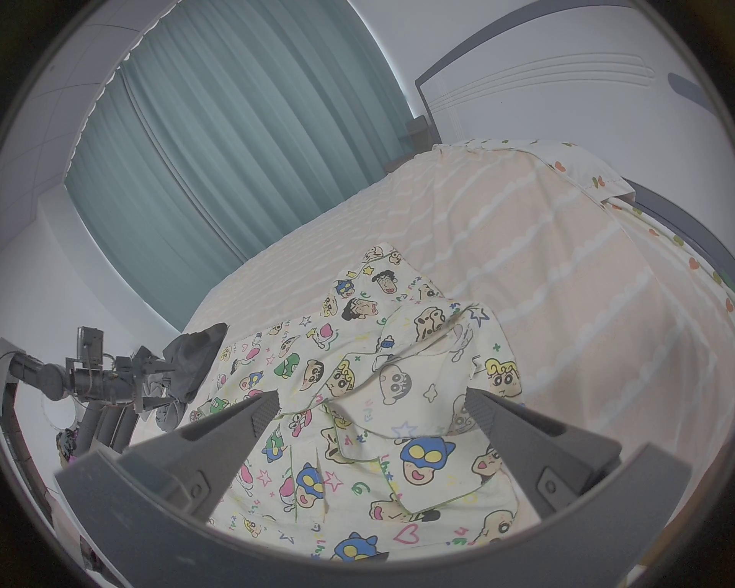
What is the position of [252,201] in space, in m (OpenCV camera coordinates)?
(-0.886, -0.712, 1.321)

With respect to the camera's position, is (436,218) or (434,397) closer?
(434,397)

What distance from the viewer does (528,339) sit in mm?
170

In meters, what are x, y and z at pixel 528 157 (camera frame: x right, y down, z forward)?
(0.284, -0.239, 0.242)

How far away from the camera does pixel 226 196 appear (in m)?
1.254

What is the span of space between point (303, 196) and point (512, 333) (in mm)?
1554

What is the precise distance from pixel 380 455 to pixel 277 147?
5.404 ft

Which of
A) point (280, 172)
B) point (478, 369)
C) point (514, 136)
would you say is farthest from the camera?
point (280, 172)

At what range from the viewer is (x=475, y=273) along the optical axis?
0.840ft

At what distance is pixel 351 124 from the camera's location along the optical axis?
3.684 ft

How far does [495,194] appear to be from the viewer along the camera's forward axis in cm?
26.9

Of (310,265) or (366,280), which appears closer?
(366,280)

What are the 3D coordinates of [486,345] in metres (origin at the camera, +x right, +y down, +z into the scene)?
(0.124, 0.054, 0.183)

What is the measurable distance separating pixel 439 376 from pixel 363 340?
112 millimetres

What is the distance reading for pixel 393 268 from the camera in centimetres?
37.1

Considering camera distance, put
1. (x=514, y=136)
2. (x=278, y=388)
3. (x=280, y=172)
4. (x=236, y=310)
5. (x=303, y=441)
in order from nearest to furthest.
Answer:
(x=303, y=441), (x=278, y=388), (x=514, y=136), (x=236, y=310), (x=280, y=172)

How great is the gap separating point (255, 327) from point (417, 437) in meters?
0.491

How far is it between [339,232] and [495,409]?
0.719m

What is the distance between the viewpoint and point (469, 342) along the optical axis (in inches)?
7.60

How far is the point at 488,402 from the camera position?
0.232 feet

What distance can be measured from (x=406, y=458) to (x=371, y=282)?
26.5cm

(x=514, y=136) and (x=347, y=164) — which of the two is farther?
(x=347, y=164)

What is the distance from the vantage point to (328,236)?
744mm
